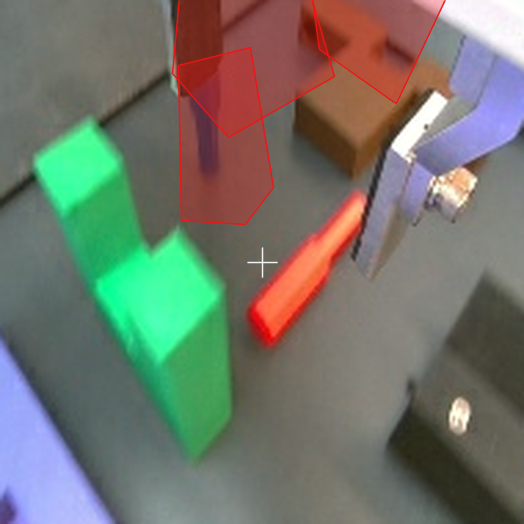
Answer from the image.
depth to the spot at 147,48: 36 cm
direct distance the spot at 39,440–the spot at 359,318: 18 cm
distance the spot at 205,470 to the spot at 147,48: 26 cm
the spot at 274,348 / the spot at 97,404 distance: 10 cm
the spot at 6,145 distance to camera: 30 cm
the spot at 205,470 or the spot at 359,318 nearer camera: the spot at 205,470
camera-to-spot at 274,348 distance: 26 cm
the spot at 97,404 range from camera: 25 cm
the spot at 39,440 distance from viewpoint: 18 cm
